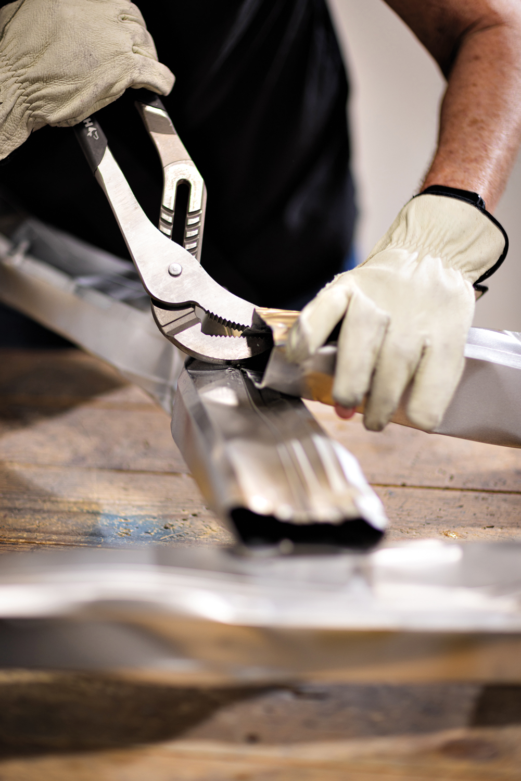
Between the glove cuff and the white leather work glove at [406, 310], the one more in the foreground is the white leather work glove.
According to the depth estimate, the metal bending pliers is 48.8 cm from the camera.
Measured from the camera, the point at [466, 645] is 31.5 cm away.
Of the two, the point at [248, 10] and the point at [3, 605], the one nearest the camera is the point at [3, 605].
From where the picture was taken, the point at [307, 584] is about 32.6 cm away.
